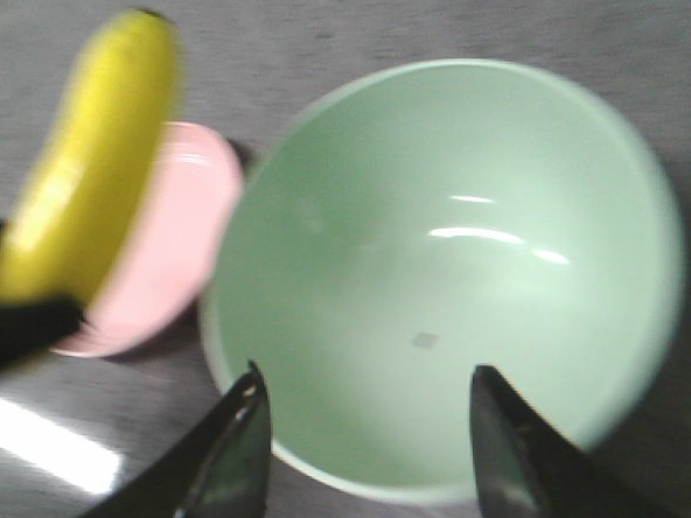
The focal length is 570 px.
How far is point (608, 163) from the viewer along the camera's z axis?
0.767 ft

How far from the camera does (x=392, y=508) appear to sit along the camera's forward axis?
0.922 ft

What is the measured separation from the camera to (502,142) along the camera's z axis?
0.287 m

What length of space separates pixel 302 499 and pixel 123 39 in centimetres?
23.5

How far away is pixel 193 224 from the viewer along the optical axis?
17.46 inches

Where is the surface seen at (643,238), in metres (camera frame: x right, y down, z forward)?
(0.112, -0.008, 0.213)

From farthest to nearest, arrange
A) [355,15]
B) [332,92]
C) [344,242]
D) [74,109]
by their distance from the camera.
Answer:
1. [355,15]
2. [332,92]
3. [344,242]
4. [74,109]

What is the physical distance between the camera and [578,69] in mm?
361

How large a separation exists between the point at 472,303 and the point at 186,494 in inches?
9.60

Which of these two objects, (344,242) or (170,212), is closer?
(344,242)

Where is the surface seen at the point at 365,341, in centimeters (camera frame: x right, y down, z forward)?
(1.1, 4.4, 30.8)

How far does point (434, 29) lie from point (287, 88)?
0.130 meters

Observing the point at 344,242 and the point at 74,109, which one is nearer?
the point at 74,109

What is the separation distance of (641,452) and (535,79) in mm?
168

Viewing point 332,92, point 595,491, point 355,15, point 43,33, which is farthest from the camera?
point 43,33

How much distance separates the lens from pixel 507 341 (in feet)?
0.922

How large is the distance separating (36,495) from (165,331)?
132 millimetres

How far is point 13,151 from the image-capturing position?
2.115ft

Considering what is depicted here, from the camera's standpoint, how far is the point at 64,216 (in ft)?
0.696

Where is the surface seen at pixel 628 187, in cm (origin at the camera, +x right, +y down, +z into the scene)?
(11.2, -2.8, 22.5)

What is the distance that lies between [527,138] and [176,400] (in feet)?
0.874

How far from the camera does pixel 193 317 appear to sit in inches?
15.81

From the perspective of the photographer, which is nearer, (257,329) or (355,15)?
(257,329)
